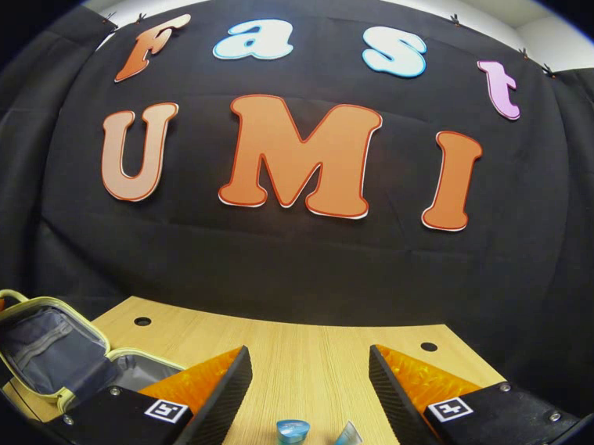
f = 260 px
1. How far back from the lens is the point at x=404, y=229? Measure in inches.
23.5
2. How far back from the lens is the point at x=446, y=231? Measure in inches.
23.3
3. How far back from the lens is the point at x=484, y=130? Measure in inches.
20.8
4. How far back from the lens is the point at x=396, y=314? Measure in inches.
26.1
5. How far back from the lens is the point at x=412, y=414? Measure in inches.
2.4
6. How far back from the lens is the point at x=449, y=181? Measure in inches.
22.2
